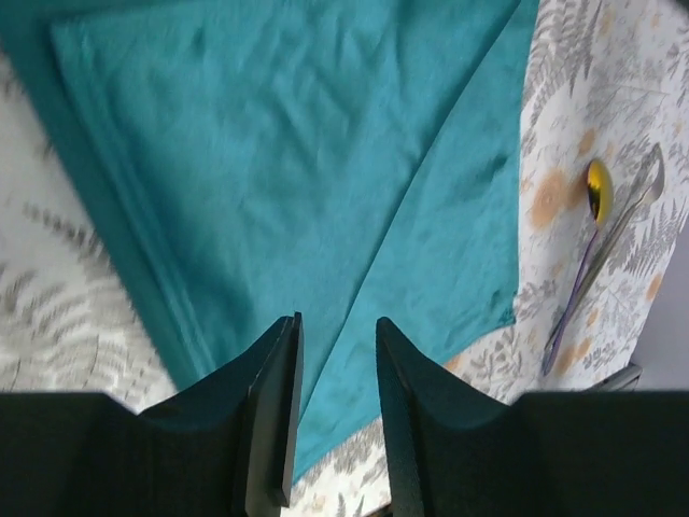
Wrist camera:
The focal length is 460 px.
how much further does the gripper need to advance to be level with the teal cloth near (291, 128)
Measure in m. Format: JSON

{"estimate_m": 0.076}

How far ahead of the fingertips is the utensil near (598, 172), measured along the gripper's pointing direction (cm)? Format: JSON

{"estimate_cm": 20.7}

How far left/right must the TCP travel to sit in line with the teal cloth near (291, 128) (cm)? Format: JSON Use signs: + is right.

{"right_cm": -1.8}

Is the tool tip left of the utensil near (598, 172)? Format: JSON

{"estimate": true}

